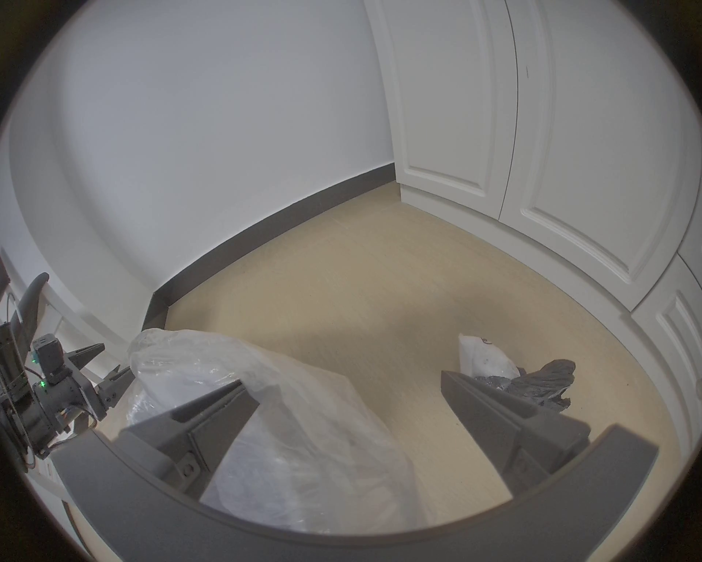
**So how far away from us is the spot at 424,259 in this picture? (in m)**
0.487 m

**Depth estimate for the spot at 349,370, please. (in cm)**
33.9 cm

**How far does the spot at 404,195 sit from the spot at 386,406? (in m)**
0.694 m

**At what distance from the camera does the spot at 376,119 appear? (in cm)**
65.1 cm

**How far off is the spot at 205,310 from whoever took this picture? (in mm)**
541 mm

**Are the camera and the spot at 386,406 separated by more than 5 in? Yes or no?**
Yes

